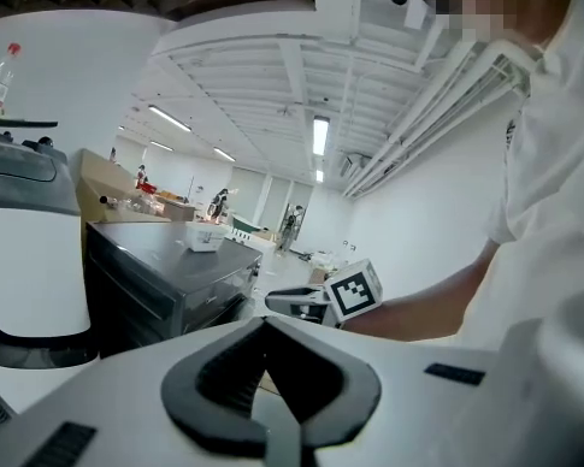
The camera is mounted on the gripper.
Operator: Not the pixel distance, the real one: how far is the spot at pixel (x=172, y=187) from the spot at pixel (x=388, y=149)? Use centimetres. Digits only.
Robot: 537.4
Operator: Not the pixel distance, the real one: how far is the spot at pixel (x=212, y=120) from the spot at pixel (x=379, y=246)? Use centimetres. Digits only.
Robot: 409.9
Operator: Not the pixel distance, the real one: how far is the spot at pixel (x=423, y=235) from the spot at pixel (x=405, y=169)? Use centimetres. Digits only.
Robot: 131.8
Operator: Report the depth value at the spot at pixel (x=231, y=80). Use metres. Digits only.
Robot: 1.912
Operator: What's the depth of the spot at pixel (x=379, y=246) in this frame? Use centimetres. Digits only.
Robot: 278.2
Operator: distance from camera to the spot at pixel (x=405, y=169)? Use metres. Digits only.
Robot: 2.512
